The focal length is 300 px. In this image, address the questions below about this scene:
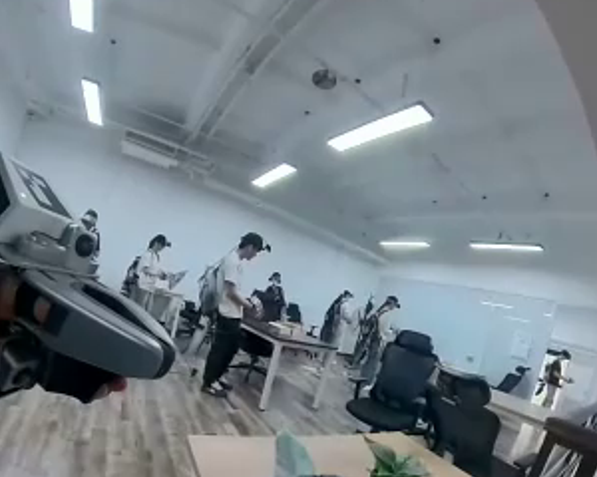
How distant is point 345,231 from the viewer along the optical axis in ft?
21.381

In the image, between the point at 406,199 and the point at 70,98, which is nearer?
the point at 70,98

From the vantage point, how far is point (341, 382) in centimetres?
442.5

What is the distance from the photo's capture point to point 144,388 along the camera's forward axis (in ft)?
7.945

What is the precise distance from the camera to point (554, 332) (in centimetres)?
388.0

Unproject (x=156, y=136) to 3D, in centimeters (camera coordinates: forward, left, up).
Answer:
(493.6, 234.2, 178.7)

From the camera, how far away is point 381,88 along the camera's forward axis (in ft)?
11.272

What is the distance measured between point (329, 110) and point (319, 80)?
1.768 metres

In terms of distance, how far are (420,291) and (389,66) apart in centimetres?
422.5

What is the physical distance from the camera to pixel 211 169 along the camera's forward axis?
17.763 feet

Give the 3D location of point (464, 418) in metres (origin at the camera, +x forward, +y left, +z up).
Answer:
(1.183, -0.842, -0.858)

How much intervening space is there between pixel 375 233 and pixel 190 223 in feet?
12.718

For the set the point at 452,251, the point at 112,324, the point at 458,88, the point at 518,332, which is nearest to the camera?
the point at 112,324

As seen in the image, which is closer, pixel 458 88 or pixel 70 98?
pixel 458 88

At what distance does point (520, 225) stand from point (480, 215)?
743 mm

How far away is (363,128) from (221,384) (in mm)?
3025

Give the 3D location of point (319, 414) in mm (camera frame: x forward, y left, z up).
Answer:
(2843, -215, -1877)

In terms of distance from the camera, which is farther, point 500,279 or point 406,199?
point 406,199

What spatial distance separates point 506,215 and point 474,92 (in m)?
2.981

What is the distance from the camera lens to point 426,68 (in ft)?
9.573

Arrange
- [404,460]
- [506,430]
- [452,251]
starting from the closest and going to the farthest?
[404,460]
[506,430]
[452,251]

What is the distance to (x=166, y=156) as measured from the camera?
16.713ft

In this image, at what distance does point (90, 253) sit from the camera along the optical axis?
0.219 m
